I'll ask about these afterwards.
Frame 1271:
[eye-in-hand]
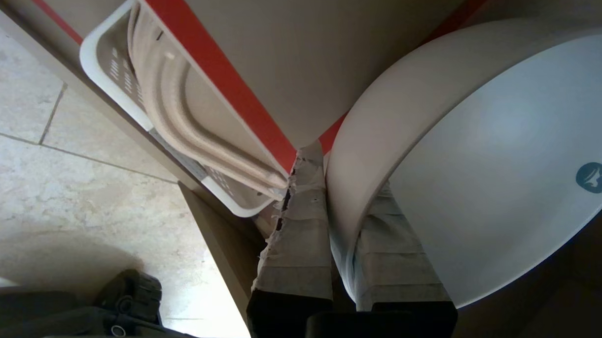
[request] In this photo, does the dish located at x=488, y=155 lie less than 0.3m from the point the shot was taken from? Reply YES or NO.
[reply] YES
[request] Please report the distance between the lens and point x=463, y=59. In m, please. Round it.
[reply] 0.09m
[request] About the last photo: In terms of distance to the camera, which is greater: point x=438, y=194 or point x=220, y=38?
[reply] point x=438, y=194
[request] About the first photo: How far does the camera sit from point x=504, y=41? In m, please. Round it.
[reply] 0.08m
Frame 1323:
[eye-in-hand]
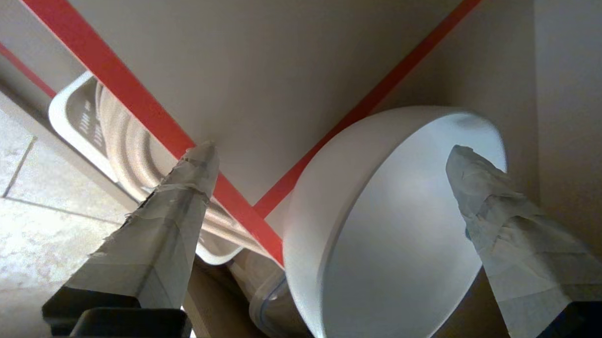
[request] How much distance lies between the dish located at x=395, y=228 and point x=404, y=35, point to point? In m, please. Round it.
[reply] 0.11m
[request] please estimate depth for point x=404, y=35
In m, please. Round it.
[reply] 0.17m
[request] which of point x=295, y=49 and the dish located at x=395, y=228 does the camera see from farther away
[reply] the dish located at x=395, y=228
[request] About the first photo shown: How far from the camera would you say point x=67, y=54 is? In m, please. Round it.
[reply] 0.43m
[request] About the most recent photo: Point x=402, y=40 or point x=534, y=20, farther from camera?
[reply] point x=534, y=20
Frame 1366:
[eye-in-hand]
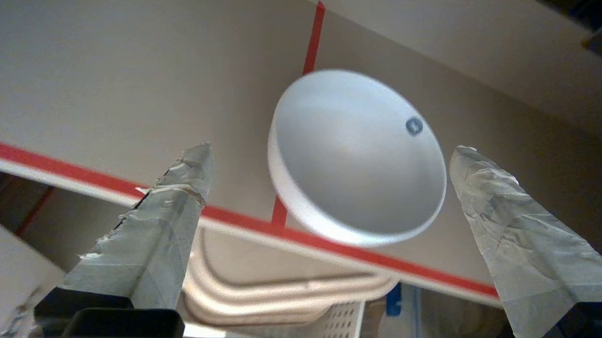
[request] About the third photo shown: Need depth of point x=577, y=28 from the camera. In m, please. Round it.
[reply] 0.33m
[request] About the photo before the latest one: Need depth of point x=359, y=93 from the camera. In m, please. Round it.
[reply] 0.17m
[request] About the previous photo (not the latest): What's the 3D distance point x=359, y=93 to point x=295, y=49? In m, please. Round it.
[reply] 0.04m
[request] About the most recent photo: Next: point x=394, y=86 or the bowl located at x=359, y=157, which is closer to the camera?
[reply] the bowl located at x=359, y=157
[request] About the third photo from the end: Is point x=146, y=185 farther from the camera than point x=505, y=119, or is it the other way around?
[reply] point x=146, y=185
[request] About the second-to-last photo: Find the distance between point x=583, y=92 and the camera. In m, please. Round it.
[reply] 0.26m
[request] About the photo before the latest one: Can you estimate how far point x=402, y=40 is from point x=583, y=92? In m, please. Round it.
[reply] 0.20m
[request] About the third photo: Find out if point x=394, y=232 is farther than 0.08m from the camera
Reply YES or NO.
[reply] YES
